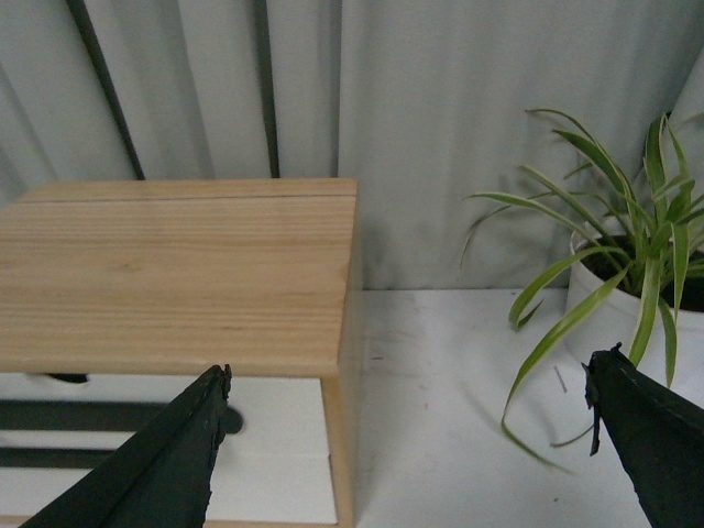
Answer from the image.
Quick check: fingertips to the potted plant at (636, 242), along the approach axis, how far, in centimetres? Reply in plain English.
Ignoring sideways offset, the potted plant at (636, 242) is ahead of the fingertips along the approach axis by 32.4 centimetres.
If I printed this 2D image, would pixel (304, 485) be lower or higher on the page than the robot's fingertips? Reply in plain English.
Pixel (304, 485) is lower in the 2D image.
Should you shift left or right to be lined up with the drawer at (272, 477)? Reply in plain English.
To reach the drawer at (272, 477), the hand has to go left.
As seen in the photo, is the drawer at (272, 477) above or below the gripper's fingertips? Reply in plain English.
The drawer at (272, 477) appears below the gripper's fingertips in the photo.
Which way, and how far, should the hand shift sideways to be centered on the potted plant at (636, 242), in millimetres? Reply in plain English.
The arm's lateral step to align the jaws with the potted plant at (636, 242) is 281 millimetres to the right.
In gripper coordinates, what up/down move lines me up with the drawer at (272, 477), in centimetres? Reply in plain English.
For the arm to point straight at the drawer at (272, 477), its up/down shift in gripper coordinates is 21.9 centimetres down.
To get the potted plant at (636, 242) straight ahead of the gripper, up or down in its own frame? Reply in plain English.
To aim directly at the potted plant at (636, 242), the end effector must shift, in its own frame, down.
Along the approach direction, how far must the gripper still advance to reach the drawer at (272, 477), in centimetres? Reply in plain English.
The forward offset of the drawer at (272, 477) from the gripper's fingertips along the gripper's pointing direction is 12.1 centimetres.
